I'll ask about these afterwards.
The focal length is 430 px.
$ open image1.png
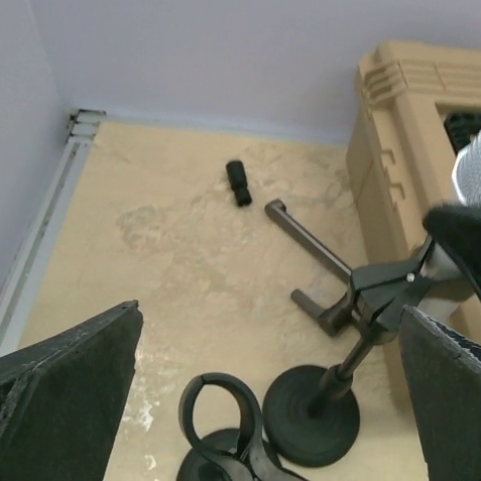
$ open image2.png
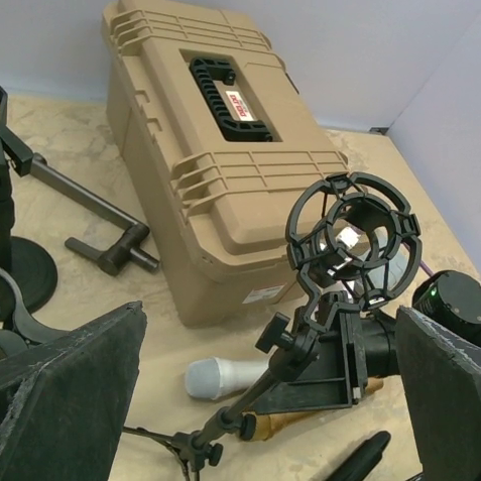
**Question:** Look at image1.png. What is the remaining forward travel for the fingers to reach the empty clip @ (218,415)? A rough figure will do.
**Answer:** 4 inches in the pointing direction.

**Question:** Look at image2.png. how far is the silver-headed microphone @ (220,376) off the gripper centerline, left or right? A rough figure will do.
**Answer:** Around 3 inches left.

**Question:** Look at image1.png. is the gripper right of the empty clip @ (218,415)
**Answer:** Yes

